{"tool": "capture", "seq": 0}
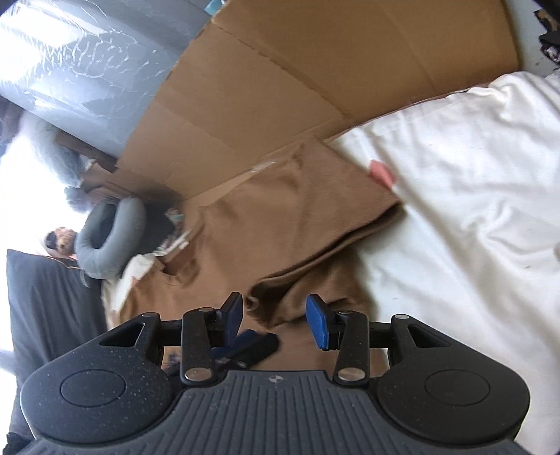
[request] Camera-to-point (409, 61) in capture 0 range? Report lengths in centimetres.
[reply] 20.1 centimeters
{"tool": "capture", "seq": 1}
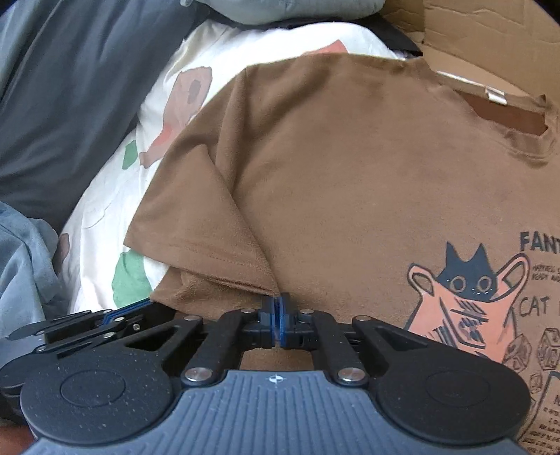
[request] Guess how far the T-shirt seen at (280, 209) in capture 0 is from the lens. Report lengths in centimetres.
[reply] 31.5 centimeters
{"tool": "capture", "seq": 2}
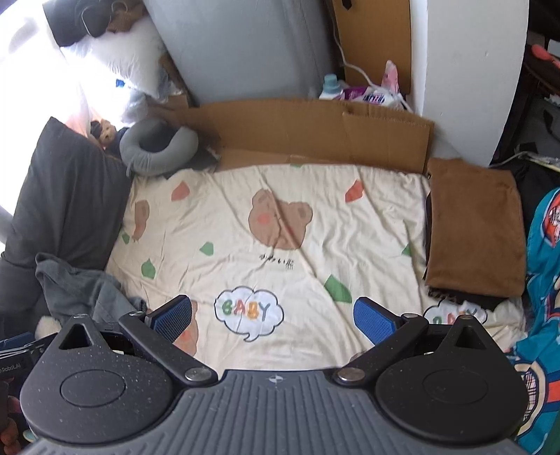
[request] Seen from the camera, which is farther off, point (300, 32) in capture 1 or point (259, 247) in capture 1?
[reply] point (300, 32) in capture 1
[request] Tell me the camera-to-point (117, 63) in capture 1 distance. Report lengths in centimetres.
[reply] 24.5 centimeters
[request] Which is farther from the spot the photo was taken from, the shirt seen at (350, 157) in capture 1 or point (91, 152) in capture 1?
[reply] point (91, 152) in capture 1
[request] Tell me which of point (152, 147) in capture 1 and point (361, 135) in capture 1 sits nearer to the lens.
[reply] point (361, 135) in capture 1
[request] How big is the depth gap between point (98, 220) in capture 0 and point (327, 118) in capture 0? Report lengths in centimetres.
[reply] 34.9 centimeters
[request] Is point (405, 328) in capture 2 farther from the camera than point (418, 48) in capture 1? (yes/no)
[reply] no
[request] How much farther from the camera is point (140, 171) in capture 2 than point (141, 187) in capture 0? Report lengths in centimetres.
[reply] 20.5 centimeters
